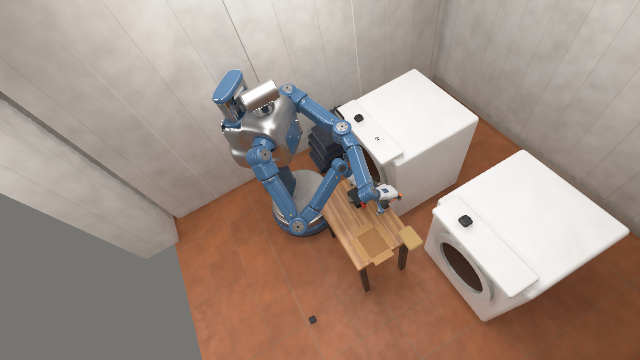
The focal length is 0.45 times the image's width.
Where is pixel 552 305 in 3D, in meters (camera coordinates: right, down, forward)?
(1.624, 0.877, 2.067)

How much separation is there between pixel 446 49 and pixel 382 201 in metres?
2.196

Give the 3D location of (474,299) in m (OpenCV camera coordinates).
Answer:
(1.044, 0.807, 1.999)

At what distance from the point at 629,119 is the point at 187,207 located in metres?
3.565

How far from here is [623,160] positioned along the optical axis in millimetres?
2034

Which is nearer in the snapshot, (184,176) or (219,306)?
(219,306)

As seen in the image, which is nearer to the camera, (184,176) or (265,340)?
(265,340)

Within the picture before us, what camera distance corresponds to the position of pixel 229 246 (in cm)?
279.0

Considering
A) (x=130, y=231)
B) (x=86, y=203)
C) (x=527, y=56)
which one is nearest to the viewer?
(x=86, y=203)

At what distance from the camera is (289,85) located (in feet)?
6.253

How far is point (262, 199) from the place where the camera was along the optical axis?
9.849ft

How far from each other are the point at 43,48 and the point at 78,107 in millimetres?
382

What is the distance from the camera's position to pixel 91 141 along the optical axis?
208.9 centimetres

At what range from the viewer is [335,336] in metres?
2.220

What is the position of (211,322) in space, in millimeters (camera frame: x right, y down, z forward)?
(-898, 1179, 2448)

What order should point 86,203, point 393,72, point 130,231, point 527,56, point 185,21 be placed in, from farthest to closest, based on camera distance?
1. point 393,72
2. point 130,231
3. point 527,56
4. point 86,203
5. point 185,21

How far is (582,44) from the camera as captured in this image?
6.243 ft

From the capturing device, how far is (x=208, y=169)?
278.4 cm

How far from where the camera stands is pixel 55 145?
1934mm

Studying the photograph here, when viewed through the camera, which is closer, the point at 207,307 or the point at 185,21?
the point at 185,21

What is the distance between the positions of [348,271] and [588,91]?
213.9 cm

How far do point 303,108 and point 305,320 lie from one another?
5.309ft

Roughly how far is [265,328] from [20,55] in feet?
7.595
